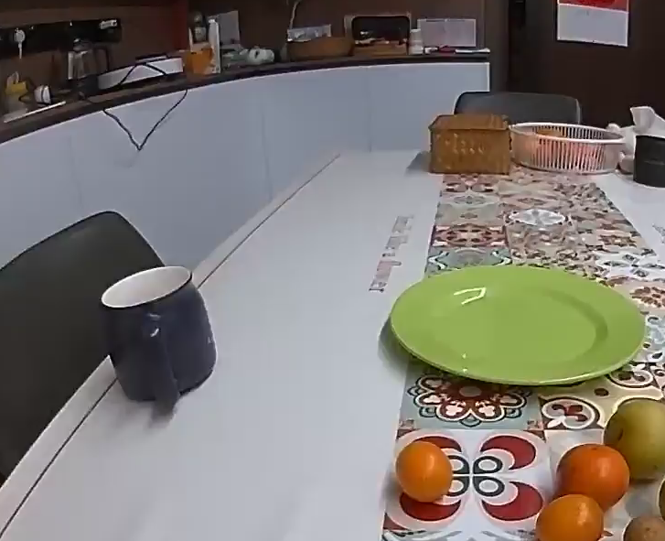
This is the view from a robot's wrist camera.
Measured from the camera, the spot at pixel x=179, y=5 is 230.4 cm away.
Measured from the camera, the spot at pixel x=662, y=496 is 23.8 cm away.
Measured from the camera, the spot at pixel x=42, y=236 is 107.1 cm away.
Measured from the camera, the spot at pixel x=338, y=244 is 74.2 cm away.
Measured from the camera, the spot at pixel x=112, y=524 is 31.3 cm away.
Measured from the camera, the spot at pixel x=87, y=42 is 167.3 cm away.
